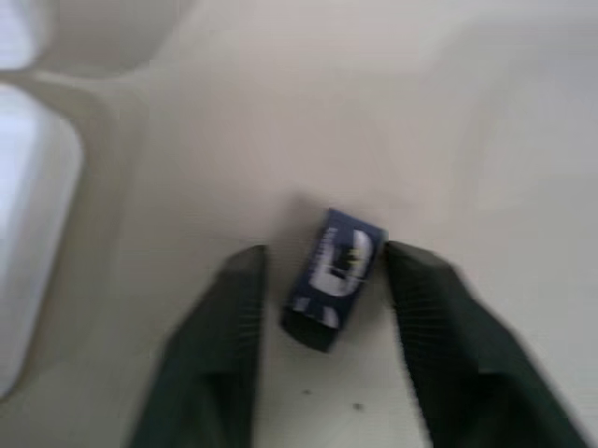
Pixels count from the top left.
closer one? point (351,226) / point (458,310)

Point (458,310)

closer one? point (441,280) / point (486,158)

Point (441,280)

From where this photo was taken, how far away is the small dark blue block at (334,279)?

Around 8.6cm

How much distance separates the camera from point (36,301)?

Around 9.0cm

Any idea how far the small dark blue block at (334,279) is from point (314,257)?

Around 0.7cm

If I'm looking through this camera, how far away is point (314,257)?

Around 8.8cm

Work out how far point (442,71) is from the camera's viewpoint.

Around 10.5cm

